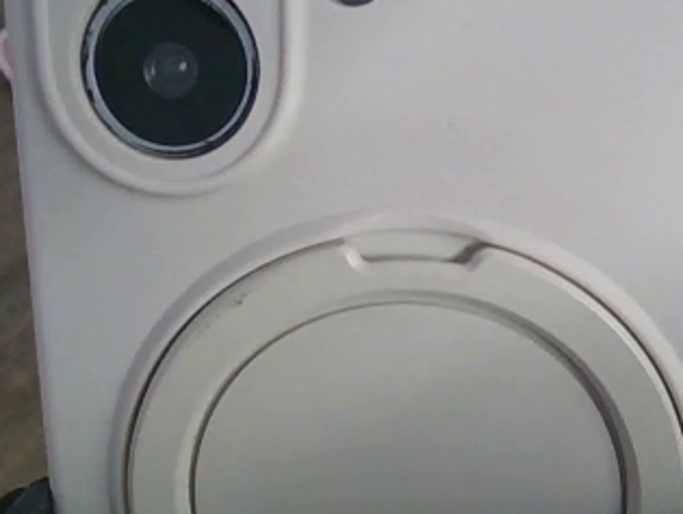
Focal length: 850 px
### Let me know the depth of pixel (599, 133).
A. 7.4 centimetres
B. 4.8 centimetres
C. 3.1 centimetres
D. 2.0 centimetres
A.

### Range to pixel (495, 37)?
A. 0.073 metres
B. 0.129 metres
A.

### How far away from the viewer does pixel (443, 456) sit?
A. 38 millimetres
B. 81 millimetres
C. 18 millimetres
B.

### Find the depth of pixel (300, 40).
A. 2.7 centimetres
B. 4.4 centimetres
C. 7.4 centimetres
C.

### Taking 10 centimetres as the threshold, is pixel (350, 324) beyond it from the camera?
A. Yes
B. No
B.

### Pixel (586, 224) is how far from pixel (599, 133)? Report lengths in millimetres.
8 millimetres

